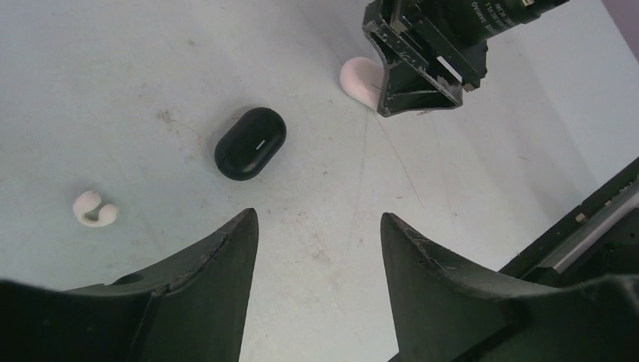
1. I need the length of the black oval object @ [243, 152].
About 2.6 inches
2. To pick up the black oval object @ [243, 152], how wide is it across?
About 1.5 inches
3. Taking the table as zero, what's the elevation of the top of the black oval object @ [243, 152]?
About 1.0 inches
